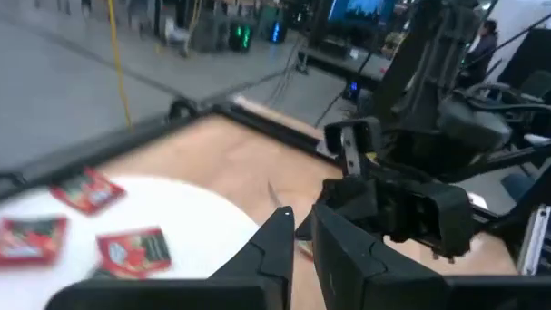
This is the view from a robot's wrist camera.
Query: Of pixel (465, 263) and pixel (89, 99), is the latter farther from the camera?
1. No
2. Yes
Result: 2
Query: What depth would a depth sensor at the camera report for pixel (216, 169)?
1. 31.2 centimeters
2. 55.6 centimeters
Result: 2
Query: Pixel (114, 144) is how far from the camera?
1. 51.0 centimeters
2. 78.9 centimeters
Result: 1
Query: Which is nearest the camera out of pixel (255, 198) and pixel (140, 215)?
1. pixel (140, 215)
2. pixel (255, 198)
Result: 1
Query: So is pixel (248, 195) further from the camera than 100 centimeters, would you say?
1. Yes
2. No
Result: 2
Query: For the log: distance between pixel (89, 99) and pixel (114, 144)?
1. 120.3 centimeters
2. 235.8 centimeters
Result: 2
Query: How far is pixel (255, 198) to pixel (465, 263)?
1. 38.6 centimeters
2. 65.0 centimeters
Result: 1
